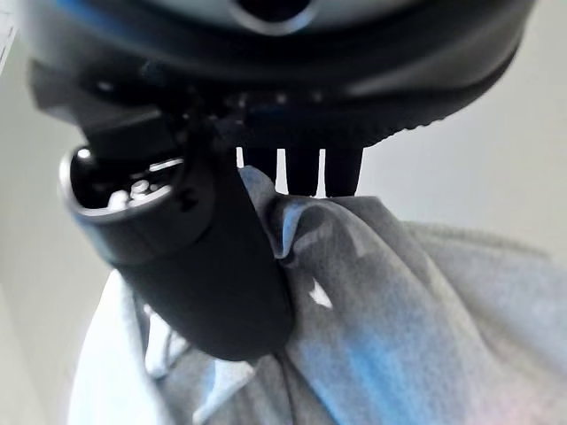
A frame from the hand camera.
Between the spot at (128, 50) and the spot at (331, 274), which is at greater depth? The spot at (331, 274)
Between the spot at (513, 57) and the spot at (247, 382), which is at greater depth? The spot at (247, 382)
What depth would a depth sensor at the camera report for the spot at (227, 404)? 9.6 centimeters
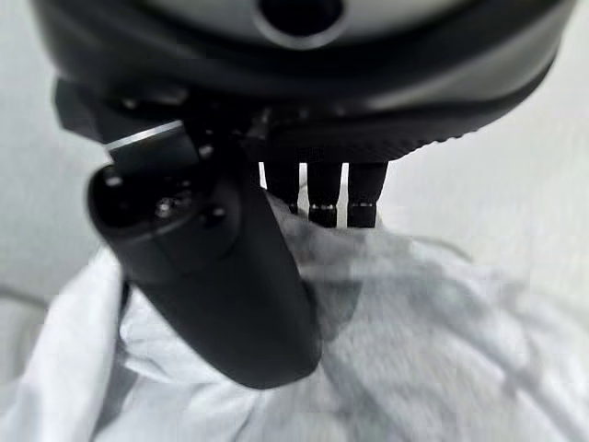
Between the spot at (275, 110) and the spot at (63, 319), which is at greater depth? The spot at (63, 319)
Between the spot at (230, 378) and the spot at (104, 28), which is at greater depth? The spot at (230, 378)
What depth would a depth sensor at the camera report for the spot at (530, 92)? 8.2 centimeters
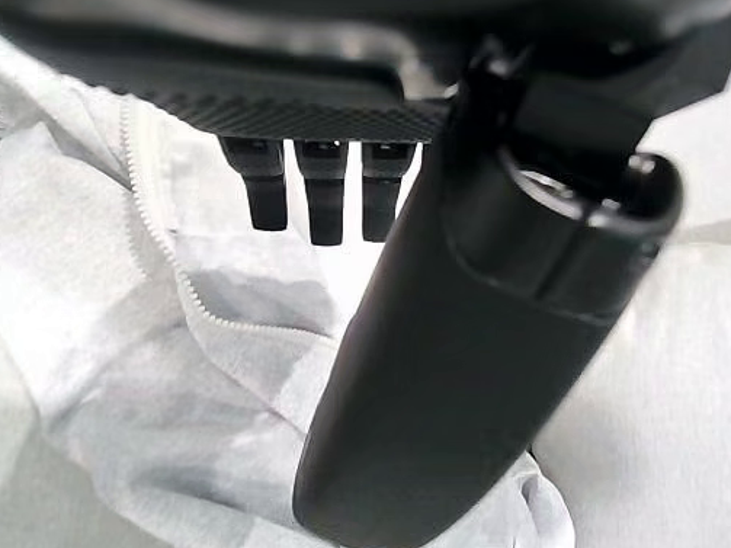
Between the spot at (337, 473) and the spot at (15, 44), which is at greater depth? The spot at (337, 473)
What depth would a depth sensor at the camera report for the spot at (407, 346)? 7.2 centimeters
